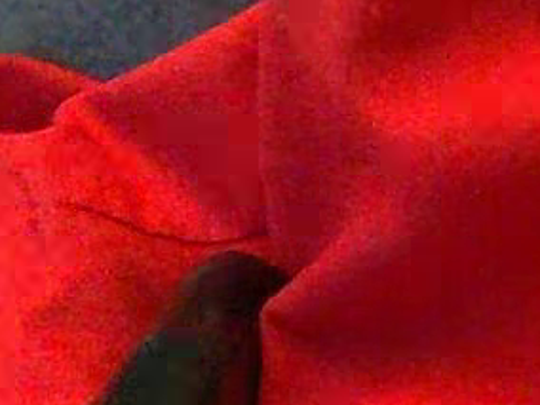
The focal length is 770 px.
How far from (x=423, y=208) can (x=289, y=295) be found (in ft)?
0.066

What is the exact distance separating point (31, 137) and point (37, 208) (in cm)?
1.2

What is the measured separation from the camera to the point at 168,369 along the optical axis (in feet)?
0.230

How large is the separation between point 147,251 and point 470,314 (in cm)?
4.7

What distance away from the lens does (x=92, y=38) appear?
0.122 metres

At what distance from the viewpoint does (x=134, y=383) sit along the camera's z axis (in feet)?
0.229

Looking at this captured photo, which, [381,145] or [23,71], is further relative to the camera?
[23,71]

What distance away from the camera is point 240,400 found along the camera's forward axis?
0.247ft

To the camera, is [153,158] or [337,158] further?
[153,158]

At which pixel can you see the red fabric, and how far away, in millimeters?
(535, 189), 63 millimeters

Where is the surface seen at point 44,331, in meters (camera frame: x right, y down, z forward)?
(-0.027, 0.016, 0.096)

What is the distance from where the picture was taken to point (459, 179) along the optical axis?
6.3 centimetres

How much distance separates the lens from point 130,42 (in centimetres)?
12.0

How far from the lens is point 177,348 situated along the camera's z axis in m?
0.073

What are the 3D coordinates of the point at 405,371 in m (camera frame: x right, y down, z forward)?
(0.014, 0.017, 0.076)

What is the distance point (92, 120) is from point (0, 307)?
27 millimetres

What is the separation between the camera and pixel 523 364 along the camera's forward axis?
0.070 metres
